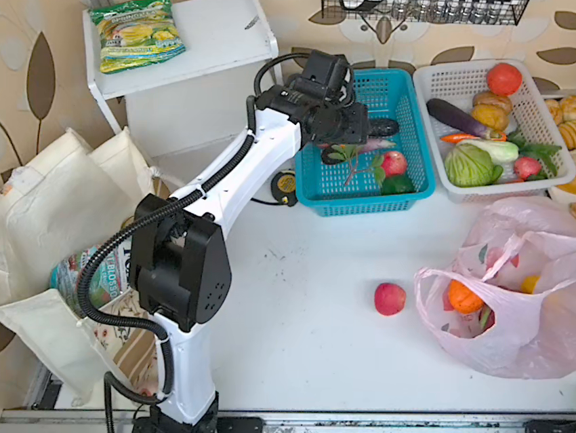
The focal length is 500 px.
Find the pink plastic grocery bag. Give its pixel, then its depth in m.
(518, 298), 0.694 m
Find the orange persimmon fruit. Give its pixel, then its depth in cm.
(464, 303), 83.5 cm
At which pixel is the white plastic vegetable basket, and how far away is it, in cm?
(457, 83), 116.4 cm
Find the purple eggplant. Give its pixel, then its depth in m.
(456, 119), 1.128 m
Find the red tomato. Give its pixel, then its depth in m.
(503, 78), 1.112 m
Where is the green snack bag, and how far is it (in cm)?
(136, 32), 80.9 cm
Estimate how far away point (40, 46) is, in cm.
87.8
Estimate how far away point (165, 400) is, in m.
0.62
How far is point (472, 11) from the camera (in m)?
0.89
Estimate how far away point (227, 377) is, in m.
0.85
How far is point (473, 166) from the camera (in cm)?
97.7
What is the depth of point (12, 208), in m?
0.75
